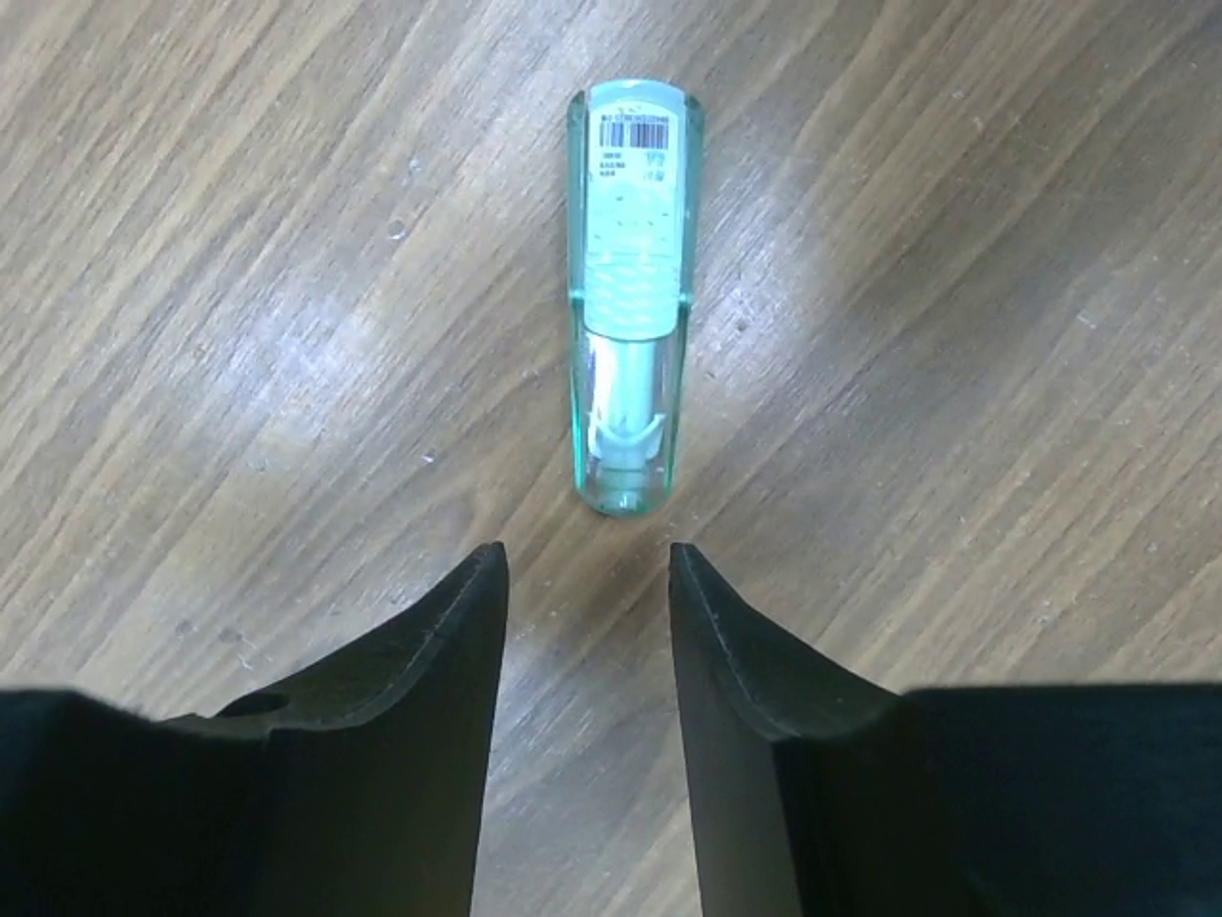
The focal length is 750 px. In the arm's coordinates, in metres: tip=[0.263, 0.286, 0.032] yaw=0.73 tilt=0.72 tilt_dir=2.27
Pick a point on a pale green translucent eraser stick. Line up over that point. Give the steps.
Pale green translucent eraser stick: at (634, 128)
Spot straight below the gripper: (586, 536)
Offset right in the picture ~ 0.010 m
Offset up in the picture ~ 0.083 m
Picture right, in the arm's axes = (cos(yaw), sin(yaw)) = (cos(0.73), sin(0.73)) = (0.745, 0.667)
Picture up, in the arm's axes = (-sin(yaw), cos(yaw)) = (-0.667, 0.745)
Move = offset right * picture right + offset up * picture up = 0.010 * (0.745, 0.667) + 0.083 * (-0.667, 0.745) = (-0.048, 0.069) m
Goal = tip + move = (0.263, 0.286) + (-0.048, 0.069) = (0.215, 0.355) m
Distance to move = sqrt((-0.048)**2 + 0.069**2) = 0.084 m
Lined up to begin with (within 0.02 m)? 0.084 >= 0.02, so no
